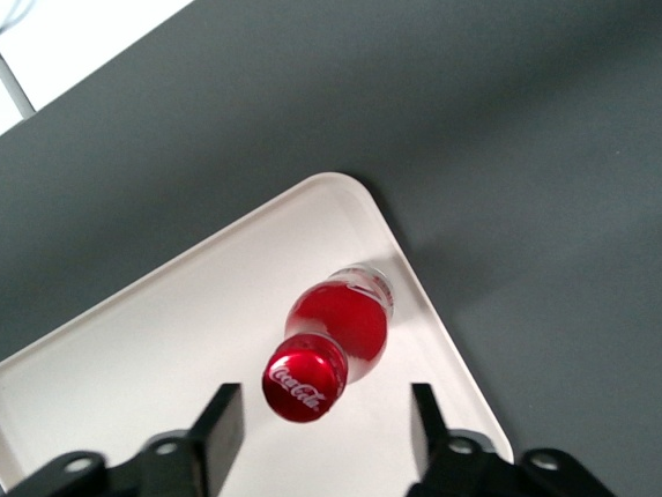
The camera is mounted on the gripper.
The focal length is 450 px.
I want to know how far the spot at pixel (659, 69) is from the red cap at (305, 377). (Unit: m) 0.318
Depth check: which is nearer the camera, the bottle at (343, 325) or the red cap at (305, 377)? red cap
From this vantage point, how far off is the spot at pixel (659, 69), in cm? 29.4
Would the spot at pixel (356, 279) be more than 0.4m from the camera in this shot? no
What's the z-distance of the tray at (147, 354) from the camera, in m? 0.351
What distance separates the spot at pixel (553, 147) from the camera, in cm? 30.5
